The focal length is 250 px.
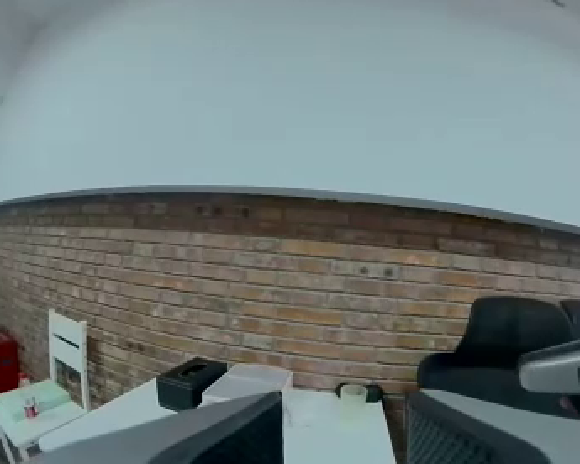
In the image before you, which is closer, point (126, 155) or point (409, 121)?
point (409, 121)

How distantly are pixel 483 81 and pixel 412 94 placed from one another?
0.285 meters

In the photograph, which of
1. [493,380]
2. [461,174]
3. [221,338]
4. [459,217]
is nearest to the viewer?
[493,380]

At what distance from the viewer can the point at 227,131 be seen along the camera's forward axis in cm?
85.0

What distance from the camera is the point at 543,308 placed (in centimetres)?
44.8

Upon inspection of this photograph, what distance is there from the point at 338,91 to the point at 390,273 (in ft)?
2.066

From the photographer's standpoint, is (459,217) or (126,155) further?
(126,155)

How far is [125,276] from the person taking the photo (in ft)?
3.405

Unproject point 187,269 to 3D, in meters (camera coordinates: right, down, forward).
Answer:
(-0.398, 0.137, 0.966)

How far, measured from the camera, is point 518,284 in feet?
2.199

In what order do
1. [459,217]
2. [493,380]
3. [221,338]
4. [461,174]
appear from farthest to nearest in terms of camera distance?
[221,338], [459,217], [461,174], [493,380]

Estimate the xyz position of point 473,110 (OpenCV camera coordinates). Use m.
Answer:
(0.576, -0.431, 0.672)

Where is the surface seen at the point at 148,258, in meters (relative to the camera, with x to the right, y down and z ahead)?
(-0.588, 0.094, 1.020)

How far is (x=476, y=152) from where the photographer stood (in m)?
0.652

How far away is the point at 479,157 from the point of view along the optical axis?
0.647m

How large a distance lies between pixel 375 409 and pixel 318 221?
0.663 meters

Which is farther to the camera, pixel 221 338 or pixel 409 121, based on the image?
pixel 221 338

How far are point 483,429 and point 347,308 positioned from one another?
0.789m

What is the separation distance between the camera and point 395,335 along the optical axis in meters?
0.749

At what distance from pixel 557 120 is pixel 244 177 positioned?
114.2 centimetres

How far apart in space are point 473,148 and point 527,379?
0.769m

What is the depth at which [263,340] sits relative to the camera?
0.852 m

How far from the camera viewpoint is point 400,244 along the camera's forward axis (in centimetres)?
80.0
